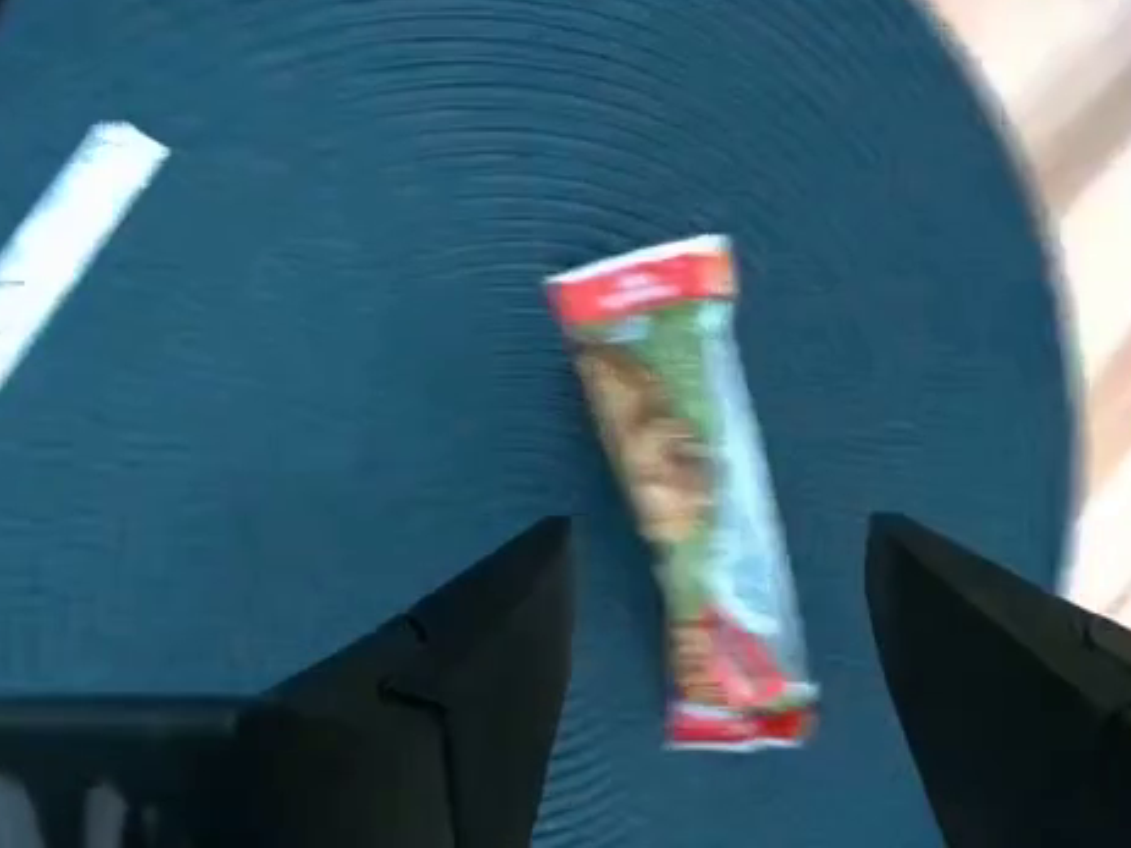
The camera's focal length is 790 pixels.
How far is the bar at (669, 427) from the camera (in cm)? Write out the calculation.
Real span: about 13.0 cm
Edge pixels: (636, 250), (732, 752)
Apparent span = sqrt((732 - 636)^2 + (752 - 250)^2) = 511 px
Distance from the camera = focal length * real span / apparent span = 790 * 13.0 / 511 = 20.1 cm
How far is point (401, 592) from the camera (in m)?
0.189
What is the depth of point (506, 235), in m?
0.188
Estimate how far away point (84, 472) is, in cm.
16.2
